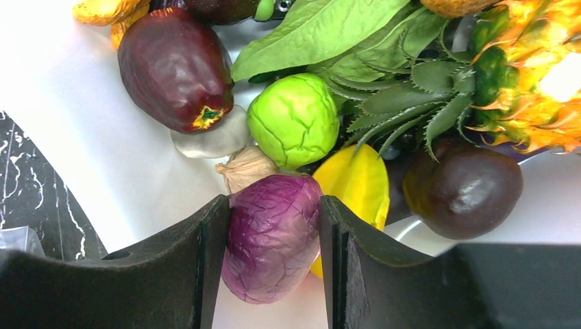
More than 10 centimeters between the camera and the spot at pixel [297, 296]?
Yes.

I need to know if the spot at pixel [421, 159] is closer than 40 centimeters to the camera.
Yes.

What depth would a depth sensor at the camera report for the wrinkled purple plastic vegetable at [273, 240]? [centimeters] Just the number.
13.1

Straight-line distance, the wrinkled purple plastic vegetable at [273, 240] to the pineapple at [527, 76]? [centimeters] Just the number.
14.7

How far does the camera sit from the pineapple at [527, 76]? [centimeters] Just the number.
14.4

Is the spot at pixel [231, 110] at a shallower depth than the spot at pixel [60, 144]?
No.

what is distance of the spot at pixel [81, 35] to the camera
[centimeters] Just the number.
19.0

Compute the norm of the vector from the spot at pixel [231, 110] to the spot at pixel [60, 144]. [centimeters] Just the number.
11.8

